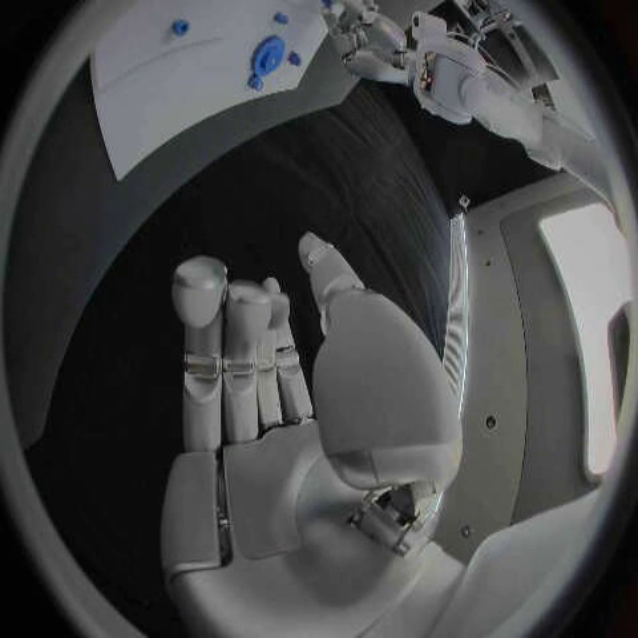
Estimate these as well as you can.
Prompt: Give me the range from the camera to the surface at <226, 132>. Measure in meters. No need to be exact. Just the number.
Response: 0.26

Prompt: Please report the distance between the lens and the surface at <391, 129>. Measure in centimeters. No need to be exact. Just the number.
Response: 151

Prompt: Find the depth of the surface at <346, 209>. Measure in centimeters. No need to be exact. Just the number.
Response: 89

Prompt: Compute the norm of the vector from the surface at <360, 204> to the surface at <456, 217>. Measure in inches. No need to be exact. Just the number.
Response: 90

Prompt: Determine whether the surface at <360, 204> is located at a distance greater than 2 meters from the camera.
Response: no

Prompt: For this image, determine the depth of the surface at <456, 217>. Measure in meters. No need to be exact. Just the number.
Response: 2.03

